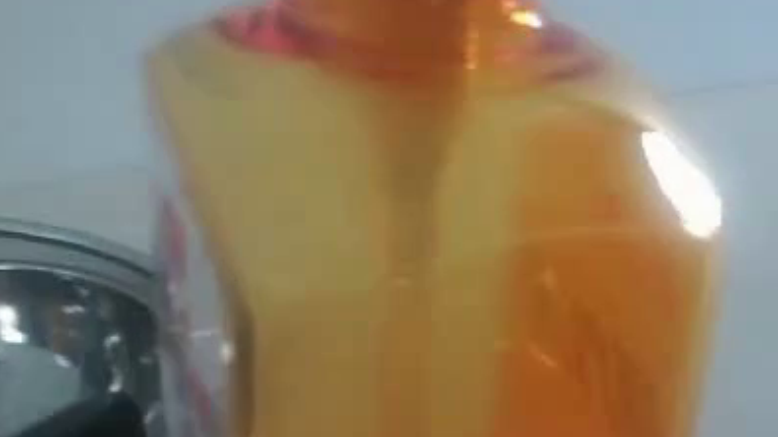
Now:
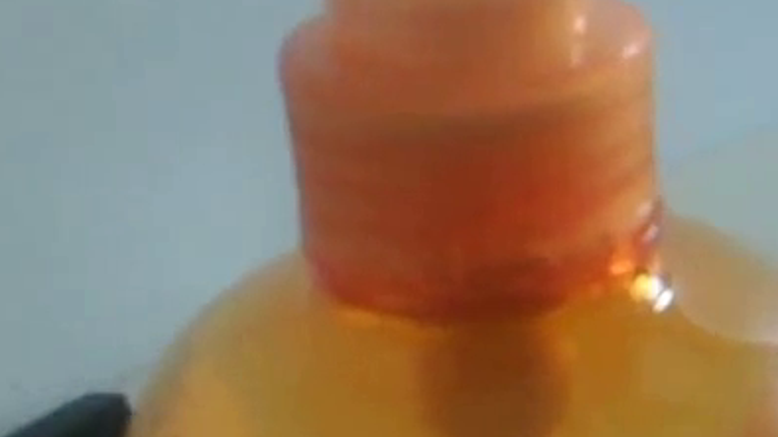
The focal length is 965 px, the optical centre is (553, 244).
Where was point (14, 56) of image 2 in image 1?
out of view
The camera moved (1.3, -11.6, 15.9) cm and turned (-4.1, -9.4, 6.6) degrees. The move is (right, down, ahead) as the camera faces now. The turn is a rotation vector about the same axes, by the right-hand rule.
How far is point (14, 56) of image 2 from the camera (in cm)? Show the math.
Match in image 1: out of view, so can't triangulate
Depth by eye ≈ 36.1 cm
